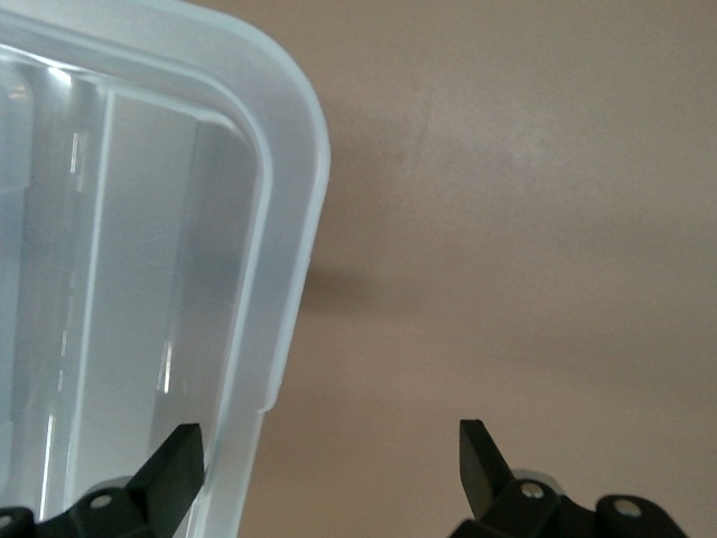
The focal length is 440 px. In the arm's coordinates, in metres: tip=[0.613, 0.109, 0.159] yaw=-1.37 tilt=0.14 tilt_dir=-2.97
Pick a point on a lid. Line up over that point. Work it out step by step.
Lid: pixel (165, 142)
Spot straight below the gripper: (344, 299)
Gap right in the image ≈ -0.115 m
Gap up in the image ≈ 0.111 m
Image right, in the arm's axes = (cos(yaw), sin(yaw)) = (cos(-1.37), sin(-1.37)) = (0.199, -0.980)
Image up, in the arm's axes = (-sin(yaw), cos(yaw)) = (0.980, 0.199)
Move = gap right * image right + gap up * image up = -0.115 * (0.199, -0.980) + 0.111 * (0.980, 0.199) = (0.086, 0.135) m
Goal = tip + move = (0.613, 0.109) + (0.086, 0.135) = (0.699, 0.244) m
Distance to move = sqrt(0.086^2 + 0.135^2) = 0.160 m
Lined up already (within 0.02 m)? 0.160 >= 0.02, so no
